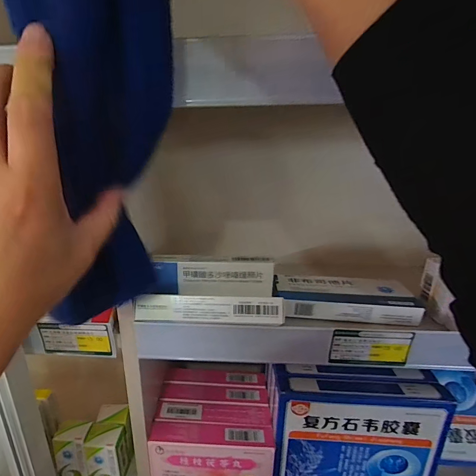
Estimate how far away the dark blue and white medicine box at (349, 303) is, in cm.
36.5
